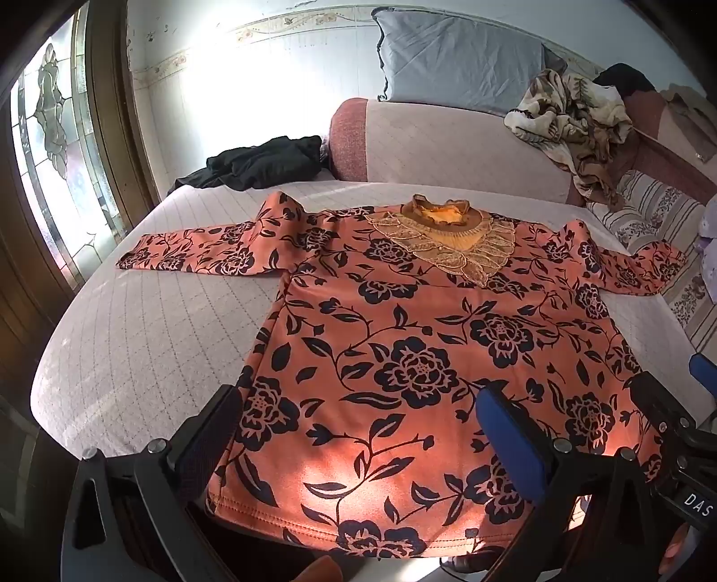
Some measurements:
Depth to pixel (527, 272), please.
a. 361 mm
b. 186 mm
a
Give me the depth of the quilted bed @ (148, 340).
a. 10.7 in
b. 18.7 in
a
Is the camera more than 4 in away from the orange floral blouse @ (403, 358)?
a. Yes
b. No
a
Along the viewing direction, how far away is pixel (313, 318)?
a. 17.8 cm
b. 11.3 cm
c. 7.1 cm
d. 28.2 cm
d
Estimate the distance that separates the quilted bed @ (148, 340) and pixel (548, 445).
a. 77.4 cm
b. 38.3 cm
b
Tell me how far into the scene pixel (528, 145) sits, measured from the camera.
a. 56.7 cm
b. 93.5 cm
a
